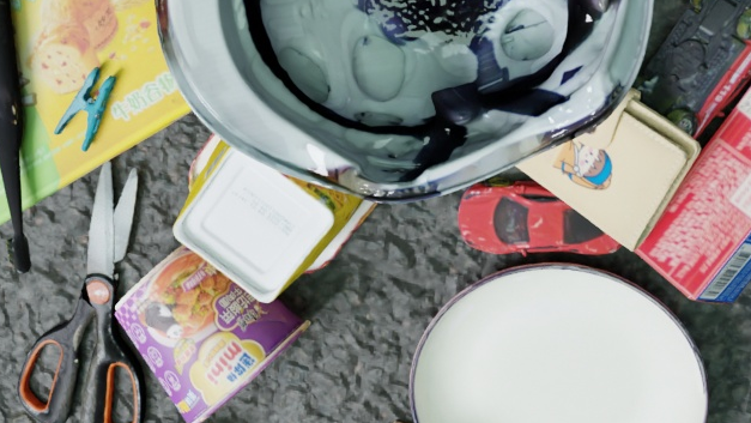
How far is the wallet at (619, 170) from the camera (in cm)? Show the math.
Edges: (520, 161), (636, 248)
Physical size: about 8.7 cm
Size in the image = sqrt((636 - 520)^2 + (248 - 161)^2) = 145 px
Focal length: about 1100 px
Distance = focal length * physical size / size in the image = 1100 * 8.7 / 145 = 66.0 cm
